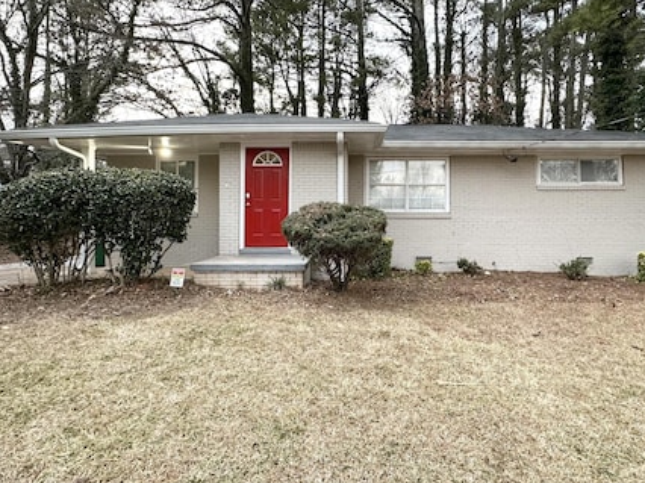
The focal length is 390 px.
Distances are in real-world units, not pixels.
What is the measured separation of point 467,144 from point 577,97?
11339 mm

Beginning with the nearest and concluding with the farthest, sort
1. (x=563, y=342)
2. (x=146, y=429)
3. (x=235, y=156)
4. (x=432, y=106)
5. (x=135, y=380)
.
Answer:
(x=146, y=429), (x=135, y=380), (x=563, y=342), (x=235, y=156), (x=432, y=106)

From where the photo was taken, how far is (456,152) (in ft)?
25.1

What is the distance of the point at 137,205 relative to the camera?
547 cm

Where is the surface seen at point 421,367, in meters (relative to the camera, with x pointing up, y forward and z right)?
(-1.07, 3.40, 0.87)

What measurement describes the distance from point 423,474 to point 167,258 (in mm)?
7505

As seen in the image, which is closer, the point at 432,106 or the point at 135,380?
the point at 135,380

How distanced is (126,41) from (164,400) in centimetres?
1478

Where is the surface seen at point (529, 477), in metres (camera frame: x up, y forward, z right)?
(-1.22, 2.05, 1.08)

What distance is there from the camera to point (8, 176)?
12846 mm

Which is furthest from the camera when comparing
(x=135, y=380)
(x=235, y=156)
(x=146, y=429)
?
(x=235, y=156)

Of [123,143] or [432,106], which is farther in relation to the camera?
[432,106]

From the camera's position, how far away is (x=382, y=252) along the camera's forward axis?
7033mm

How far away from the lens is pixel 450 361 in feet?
11.6

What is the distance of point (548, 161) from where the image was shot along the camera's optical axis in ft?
25.0

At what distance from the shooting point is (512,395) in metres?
2.89

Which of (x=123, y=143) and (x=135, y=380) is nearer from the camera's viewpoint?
(x=135, y=380)

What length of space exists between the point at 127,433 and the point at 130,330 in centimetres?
196

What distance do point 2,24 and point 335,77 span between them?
1126 cm

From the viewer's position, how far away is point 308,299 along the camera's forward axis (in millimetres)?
5488

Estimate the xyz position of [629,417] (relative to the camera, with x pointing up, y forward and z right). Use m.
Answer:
(-1.18, 2.60, 2.09)

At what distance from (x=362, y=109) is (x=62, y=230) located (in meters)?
13.6

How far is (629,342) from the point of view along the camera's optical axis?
4.03m
